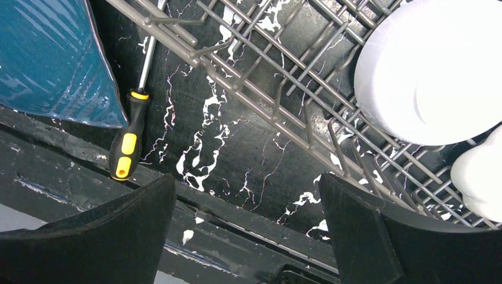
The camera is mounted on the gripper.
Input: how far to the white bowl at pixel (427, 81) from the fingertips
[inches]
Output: 5.0 inches
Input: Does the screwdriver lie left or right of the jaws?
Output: Left
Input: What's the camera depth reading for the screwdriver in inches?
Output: 10.2 inches
